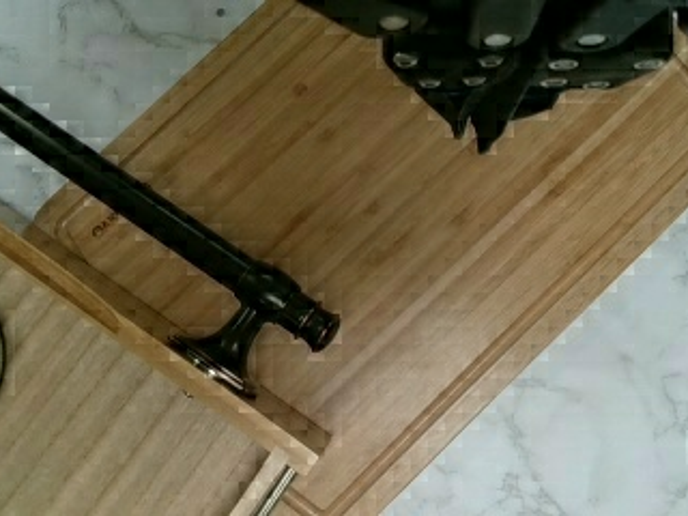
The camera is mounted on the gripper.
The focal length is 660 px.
Prompt: Is point [84, 452] out past 0.23 meters from the camera?
Response: Yes.

Prompt: How much distance separates the camera from the cutting board at [437, 235]? A rough figure will do. Tell me briefly.
Response: The camera is 0.43 meters from the cutting board at [437, 235].

Prompt: Report the depth value at point [149, 37]. A rough figure will do. Tell me briefly.
Response: The depth is 0.47 meters.

Prompt: please estimate depth for point [89, 246]
A rough figure will do. Tell me briefly.
Response: About 0.44 meters from the camera.

Prompt: Is point [54, 390] more distant from the camera than 0.2 meters?
Response: Yes.

Prompt: If you stretched a string from point [456, 400] straight to point [54, 390], how long would it be? A rough figure will do. Tell me briefly.
Response: Estimated: 0.25 meters.

